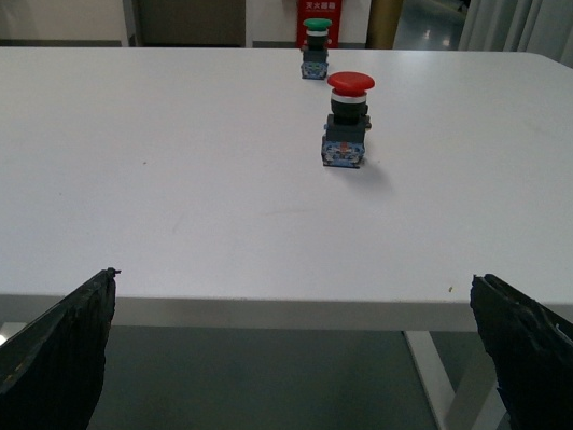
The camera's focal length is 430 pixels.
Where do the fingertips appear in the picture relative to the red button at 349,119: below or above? The fingertips appear below the red button at 349,119 in the picture.
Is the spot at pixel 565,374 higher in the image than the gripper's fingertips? No.
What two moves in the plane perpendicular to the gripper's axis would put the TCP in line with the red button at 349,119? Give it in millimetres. Move 70 mm to the right and 55 mm down.
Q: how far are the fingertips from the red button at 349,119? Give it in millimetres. About 267 mm from the red button at 349,119.
